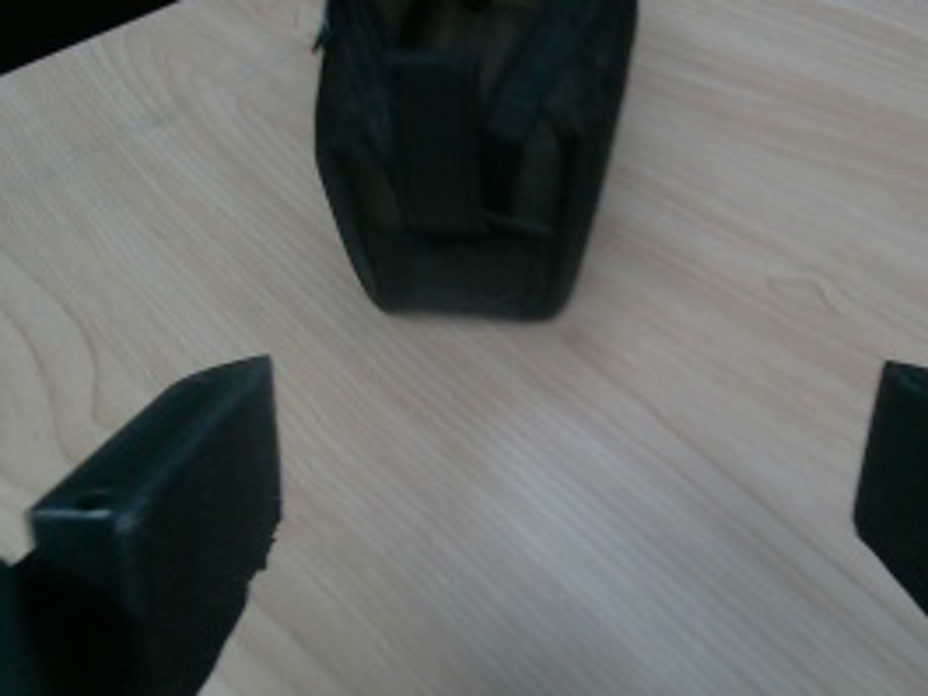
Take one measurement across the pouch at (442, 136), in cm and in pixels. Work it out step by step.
Actual size ≈ 7.1 cm
Edges: (316, 136), (614, 136)
Apparent size = 614 − 316 = 298 px
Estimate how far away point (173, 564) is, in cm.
7.0
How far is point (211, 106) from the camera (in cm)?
29.5
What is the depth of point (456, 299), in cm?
21.0
